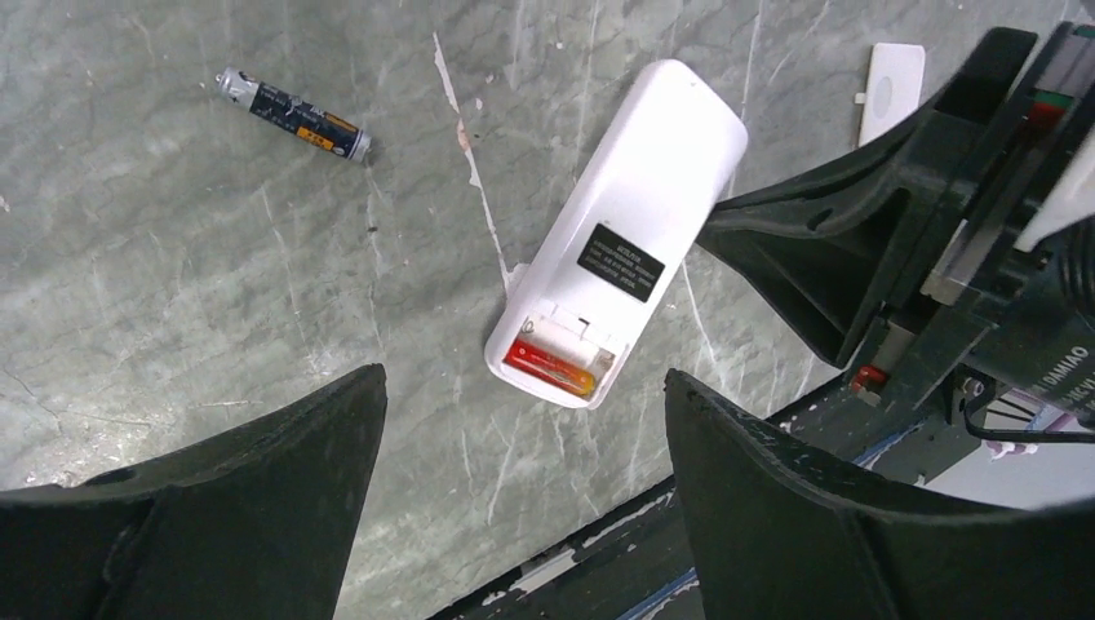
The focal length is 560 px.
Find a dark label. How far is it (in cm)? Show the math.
Location: (614, 258)
Opposite edges: (609, 283), (632, 244)
Size in pixels = sqrt((632 - 609)^2 + (283 - 244)^2) = 45 px
True size: about 1.7 cm
Depth = focal length * true size / size in pixels = 560 * 1.7 / 45 = 21.2 cm
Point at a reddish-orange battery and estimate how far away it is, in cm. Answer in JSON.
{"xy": [526, 355], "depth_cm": 21.1}
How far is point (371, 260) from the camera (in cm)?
18.8
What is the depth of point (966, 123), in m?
0.126
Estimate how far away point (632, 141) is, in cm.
20.2
